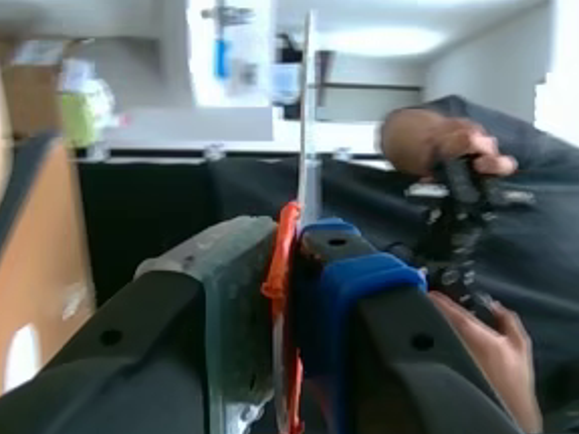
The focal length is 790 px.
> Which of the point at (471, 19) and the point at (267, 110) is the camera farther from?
point at (471, 19)
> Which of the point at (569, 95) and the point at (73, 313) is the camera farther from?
point at (569, 95)
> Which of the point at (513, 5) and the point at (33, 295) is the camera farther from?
point at (513, 5)
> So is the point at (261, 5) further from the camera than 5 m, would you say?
no
